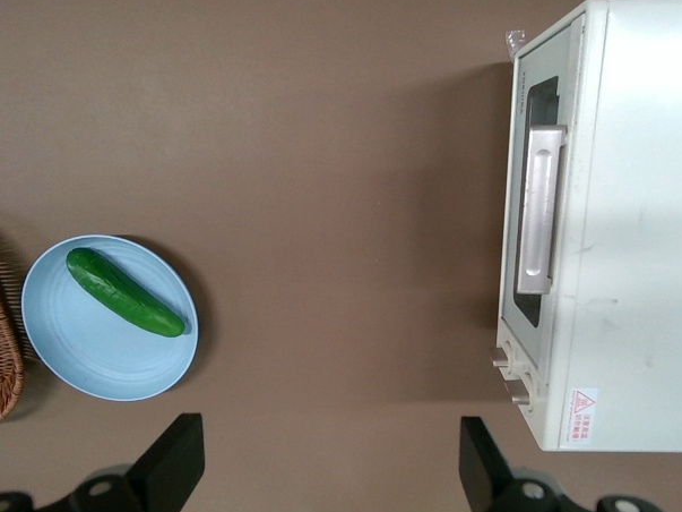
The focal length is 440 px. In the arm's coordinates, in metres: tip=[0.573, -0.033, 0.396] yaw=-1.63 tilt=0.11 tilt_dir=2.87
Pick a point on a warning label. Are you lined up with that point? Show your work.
Warning label: pixel (581, 408)
Spot straight below the gripper: (367, 233)
Offset right in the image ≈ 0.184 m
Offset up in the image ≈ -0.118 m
Image right, in the arm's axes = (cos(yaw), sin(yaw)) = (cos(-1.63), sin(-1.63)) = (-0.059, -0.998)
Image up, in the arm's axes = (-sin(yaw), cos(yaw)) = (0.998, -0.059)
Move = offset right · image right + offset up · image up = 0.184 · (-0.059, -0.998) + (-0.118) · (0.998, -0.059) = (-0.129, -0.177) m
Goal = tip + move = (0.573, -0.033) + (-0.129, -0.177) = (0.444, -0.210) m
Distance to move = √((-0.129)² + (-0.177)²) = 0.219 m
Lined up (within 0.02 m)? 0.219 ≥ 0.02, so no
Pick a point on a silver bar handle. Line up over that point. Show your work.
Silver bar handle: pixel (546, 141)
Spot straight below the gripper: (367, 233)
Offset right in the image ≈ 0.142 m
Offset up in the image ≈ 0.100 m
Image right, in the arm's axes = (cos(yaw), sin(yaw)) = (cos(-1.63), sin(-1.63)) = (-0.059, -0.998)
Image up, in the arm's axes = (-sin(yaw), cos(yaw)) = (0.998, -0.059)
Move = offset right · image right + offset up · image up = 0.142 · (-0.059, -0.998) + 0.100 · (0.998, -0.059) = (0.091, -0.148) m
Goal = tip + move = (0.573, -0.033) + (0.091, -0.148) = (0.664, -0.181) m
Distance to move = √(0.091² + (-0.148)²) = 0.174 m
Lined up to begin with (within 0.02 m)? 0.174 ≥ 0.02, so no
